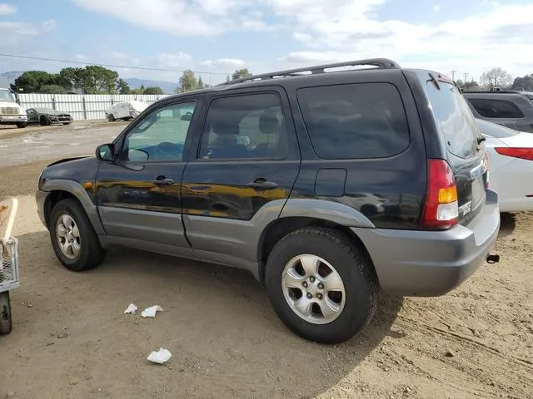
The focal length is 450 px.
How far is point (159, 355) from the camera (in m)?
3.090
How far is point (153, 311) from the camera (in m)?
3.754
